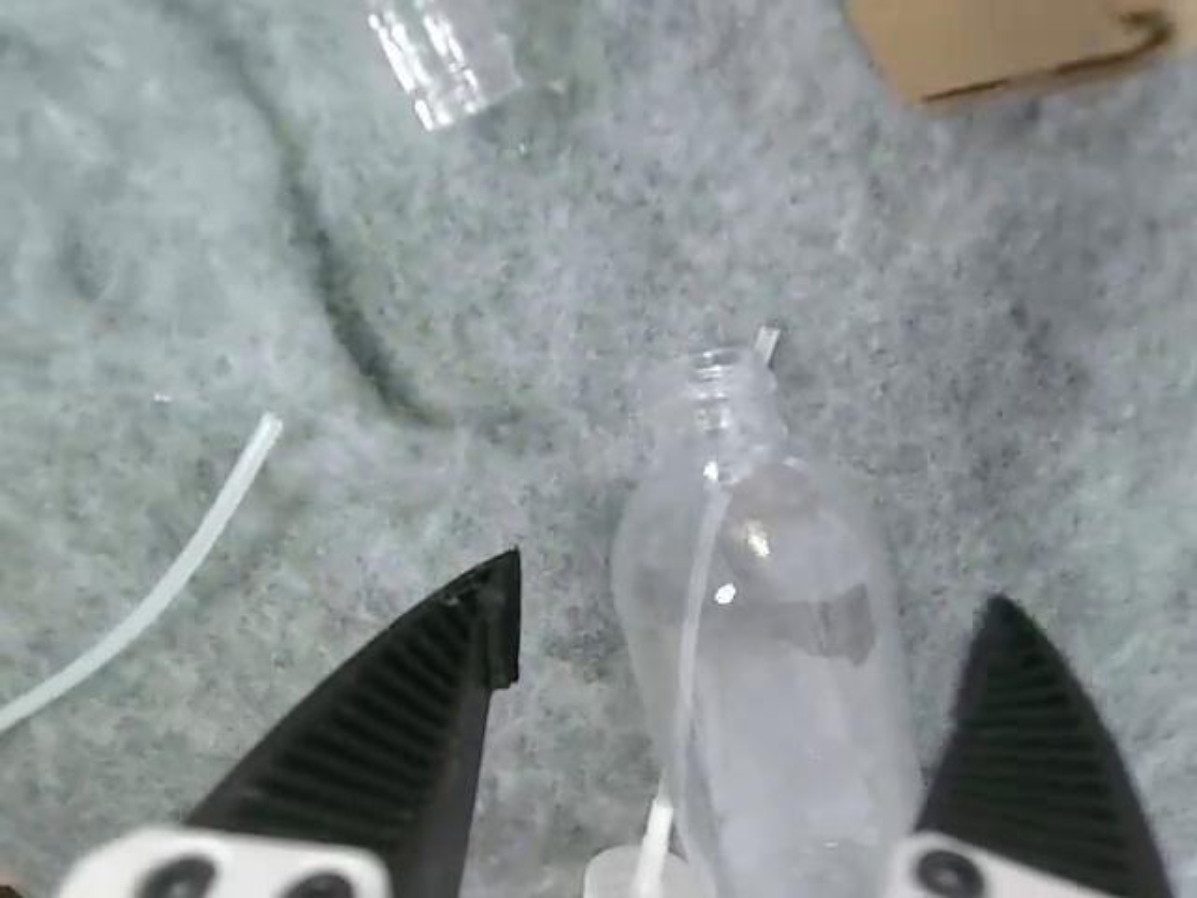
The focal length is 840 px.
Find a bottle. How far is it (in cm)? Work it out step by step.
Pixel: (750, 584)
Edges: (634, 666), (891, 596)
Size in the image = √((891 − 634)² + (666 − 596)²) = 266 px
Physical size ≈ 5.0 cm
Depth = focal length × physical size / size in the image = 840 × 5.0 / 266 = 15.8 cm
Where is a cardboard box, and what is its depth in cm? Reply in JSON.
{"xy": [945, 51], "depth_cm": 11.1}
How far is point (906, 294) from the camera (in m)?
0.143
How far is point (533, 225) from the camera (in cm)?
13.3
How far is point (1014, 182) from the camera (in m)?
0.140
